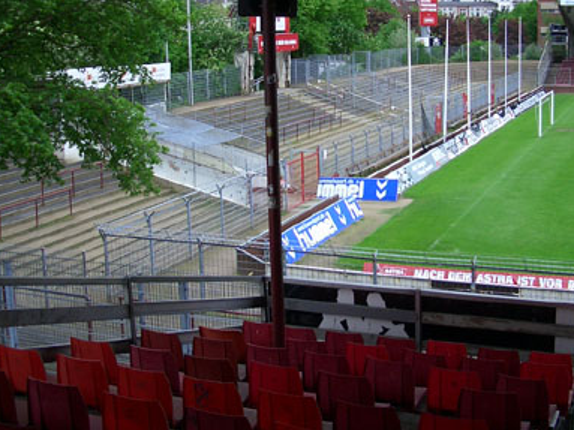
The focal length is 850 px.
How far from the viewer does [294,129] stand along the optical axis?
42551 mm

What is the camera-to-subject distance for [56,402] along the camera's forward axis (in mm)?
5745

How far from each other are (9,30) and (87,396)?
933 centimetres

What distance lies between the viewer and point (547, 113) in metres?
57.8

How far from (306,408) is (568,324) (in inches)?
197

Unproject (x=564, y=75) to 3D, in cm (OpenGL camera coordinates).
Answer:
(2573, 1293, -7673)

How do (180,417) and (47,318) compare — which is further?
(47,318)

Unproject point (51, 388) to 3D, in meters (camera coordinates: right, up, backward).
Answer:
(-1.55, -1.14, -5.72)

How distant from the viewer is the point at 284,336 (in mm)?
8835

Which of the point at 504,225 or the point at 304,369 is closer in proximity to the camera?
the point at 304,369

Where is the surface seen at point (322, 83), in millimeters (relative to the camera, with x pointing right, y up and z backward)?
(2248, 8243, -52539)

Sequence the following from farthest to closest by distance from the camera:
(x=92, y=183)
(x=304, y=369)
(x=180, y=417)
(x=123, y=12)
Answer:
(x=92, y=183), (x=123, y=12), (x=304, y=369), (x=180, y=417)

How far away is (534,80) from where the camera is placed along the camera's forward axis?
78076mm

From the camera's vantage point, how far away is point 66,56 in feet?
50.9

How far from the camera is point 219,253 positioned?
21.2 m

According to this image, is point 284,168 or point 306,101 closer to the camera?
point 284,168

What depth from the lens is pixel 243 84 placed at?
4884 cm

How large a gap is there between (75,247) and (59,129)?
709cm

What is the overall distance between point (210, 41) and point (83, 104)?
39.5 meters

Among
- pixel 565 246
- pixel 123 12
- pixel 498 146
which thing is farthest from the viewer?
pixel 498 146

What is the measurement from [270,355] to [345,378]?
142 cm

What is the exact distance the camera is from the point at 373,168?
38.1m

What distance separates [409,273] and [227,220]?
7437mm
